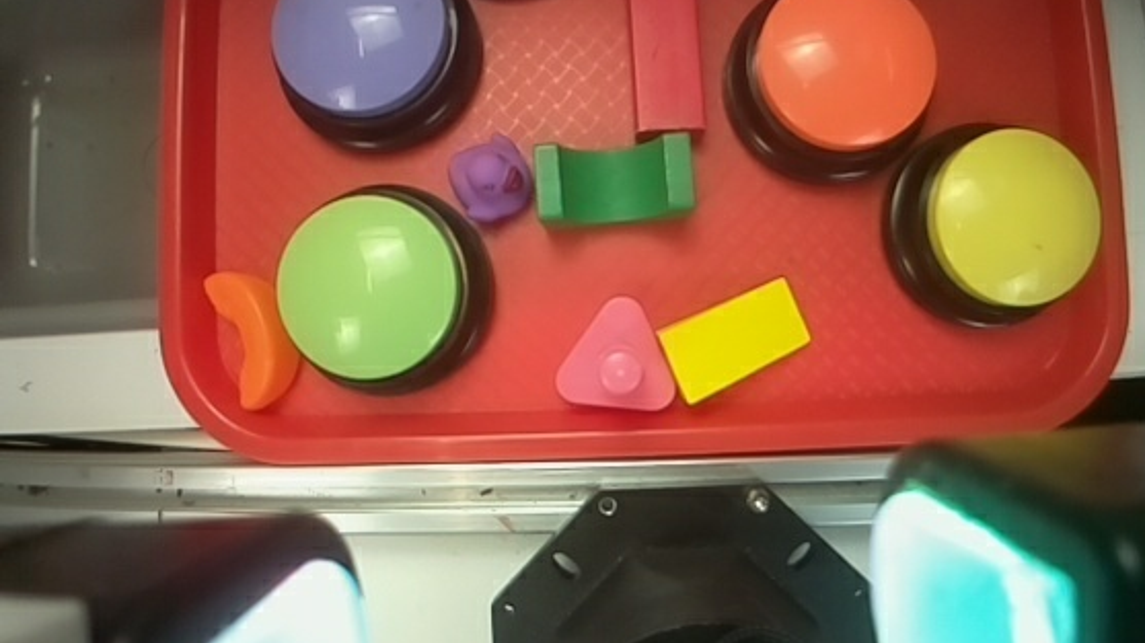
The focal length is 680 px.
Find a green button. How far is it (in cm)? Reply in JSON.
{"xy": [375, 286], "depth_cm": 25.5}
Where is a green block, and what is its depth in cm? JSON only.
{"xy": [611, 185], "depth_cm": 28.1}
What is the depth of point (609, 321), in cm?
27.8
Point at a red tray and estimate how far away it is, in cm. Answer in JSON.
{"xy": [1067, 54], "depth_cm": 29.8}
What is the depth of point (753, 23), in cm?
27.7
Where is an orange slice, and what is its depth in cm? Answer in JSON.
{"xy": [247, 339], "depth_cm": 27.1}
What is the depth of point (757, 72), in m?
0.265
